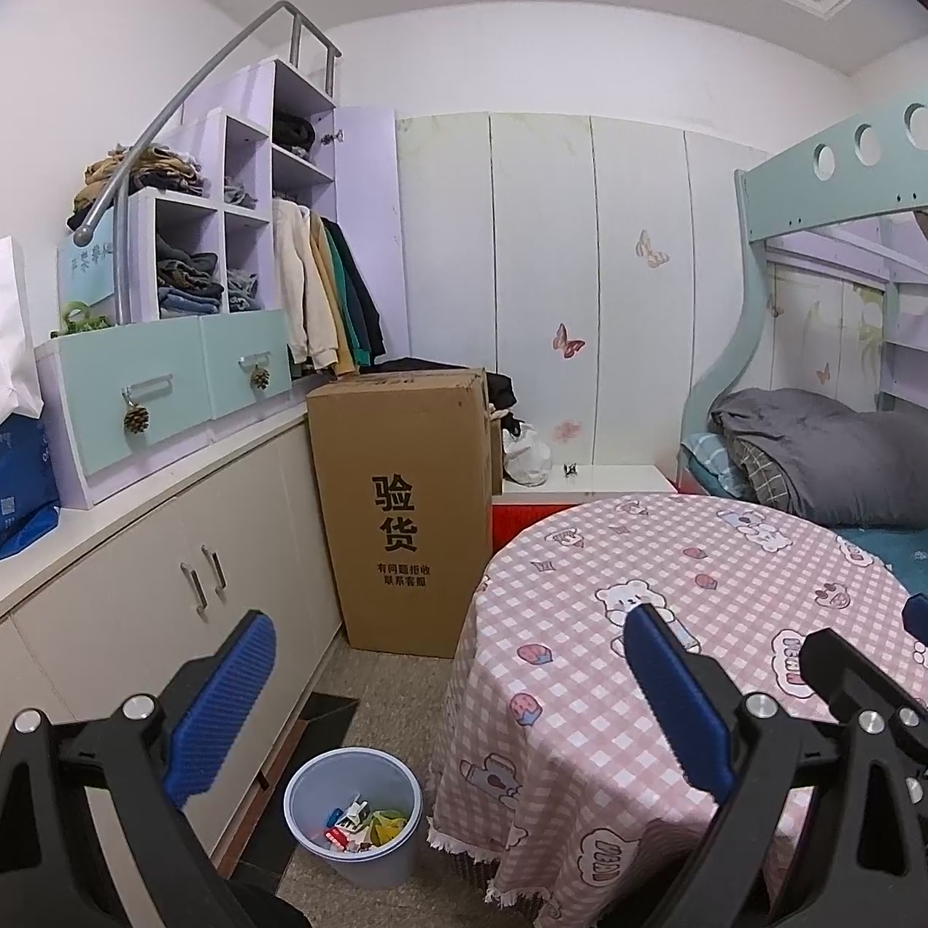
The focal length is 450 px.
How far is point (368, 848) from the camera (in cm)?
66.3
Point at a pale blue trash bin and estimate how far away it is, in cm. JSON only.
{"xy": [354, 821], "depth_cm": 71.1}
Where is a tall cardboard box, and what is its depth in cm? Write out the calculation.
Position in the image: (403, 511)
Endpoints: (324, 525), (490, 506)
Size in pixels = √((490 − 324)² + (525 − 506)²) = 167 px
Actual size ≈ 46.2 cm
Distance from the camera = focal length × actual size ÷ size in pixels = 450 × 46.2 ÷ 167 = 124.5 cm
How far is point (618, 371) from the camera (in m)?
1.622
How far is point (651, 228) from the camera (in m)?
1.388
